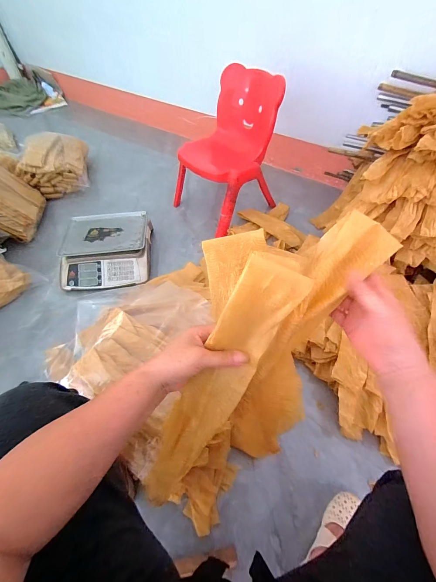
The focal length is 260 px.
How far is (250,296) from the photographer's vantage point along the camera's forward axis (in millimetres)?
294

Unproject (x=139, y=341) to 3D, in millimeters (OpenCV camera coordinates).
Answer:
(-211, 136, 700)

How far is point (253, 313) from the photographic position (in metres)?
0.308

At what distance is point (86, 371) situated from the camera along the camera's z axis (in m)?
0.634

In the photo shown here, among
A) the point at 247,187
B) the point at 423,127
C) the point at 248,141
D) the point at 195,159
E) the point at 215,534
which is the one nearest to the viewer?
the point at 215,534

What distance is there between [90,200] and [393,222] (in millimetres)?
1351

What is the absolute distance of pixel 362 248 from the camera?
1.054 feet

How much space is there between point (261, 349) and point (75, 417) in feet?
0.745

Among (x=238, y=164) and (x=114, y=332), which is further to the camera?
(x=238, y=164)

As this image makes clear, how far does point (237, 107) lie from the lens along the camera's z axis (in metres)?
1.084

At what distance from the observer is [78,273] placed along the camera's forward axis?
3.305 ft

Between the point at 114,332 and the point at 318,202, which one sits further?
the point at 318,202

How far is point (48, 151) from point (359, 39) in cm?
148.9

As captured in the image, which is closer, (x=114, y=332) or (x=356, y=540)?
(x=356, y=540)

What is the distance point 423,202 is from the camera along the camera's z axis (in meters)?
0.758

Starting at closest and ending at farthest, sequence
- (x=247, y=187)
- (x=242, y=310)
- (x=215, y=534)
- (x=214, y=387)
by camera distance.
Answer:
(x=242, y=310), (x=214, y=387), (x=215, y=534), (x=247, y=187)

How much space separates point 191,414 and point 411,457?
25.7cm

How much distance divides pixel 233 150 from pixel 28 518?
4.212 ft

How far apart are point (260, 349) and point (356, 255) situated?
6.62 inches

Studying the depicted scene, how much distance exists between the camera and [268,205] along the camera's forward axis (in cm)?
132.2

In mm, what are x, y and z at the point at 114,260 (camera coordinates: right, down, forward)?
(-405, -119, 1021)

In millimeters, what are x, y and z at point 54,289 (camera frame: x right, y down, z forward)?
(-633, -6, 1006)

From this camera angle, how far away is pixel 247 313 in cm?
30.9
